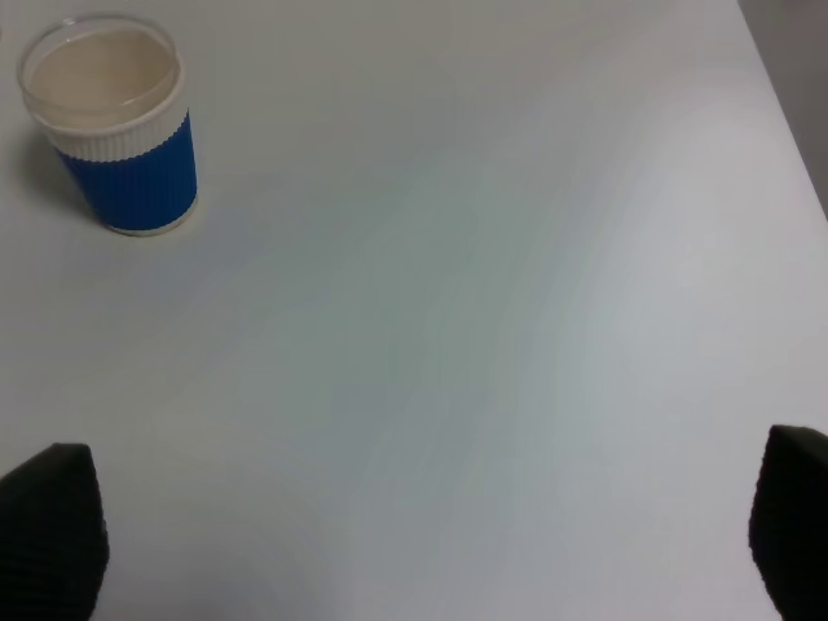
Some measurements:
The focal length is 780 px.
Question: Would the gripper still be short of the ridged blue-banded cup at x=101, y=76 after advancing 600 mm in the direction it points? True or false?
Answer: False.

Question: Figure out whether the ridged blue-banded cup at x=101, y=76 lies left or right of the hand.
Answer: left

